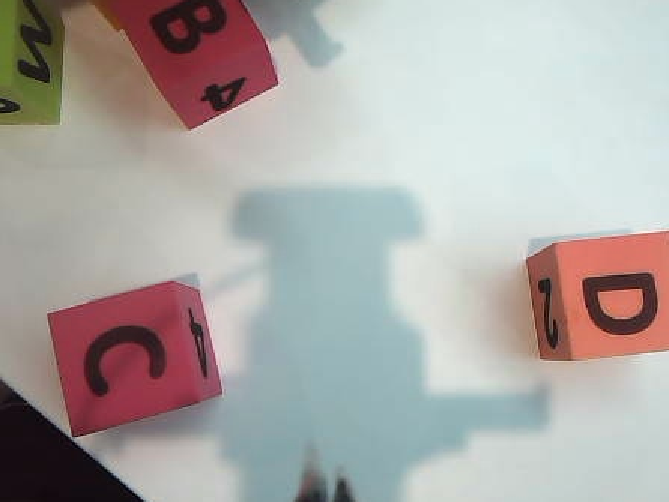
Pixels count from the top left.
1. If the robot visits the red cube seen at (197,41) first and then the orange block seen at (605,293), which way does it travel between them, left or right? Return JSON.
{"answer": "right"}
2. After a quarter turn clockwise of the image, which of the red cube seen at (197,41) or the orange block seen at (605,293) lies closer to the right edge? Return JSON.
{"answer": "the red cube"}
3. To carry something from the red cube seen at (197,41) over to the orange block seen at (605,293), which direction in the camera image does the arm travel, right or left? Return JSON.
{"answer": "right"}
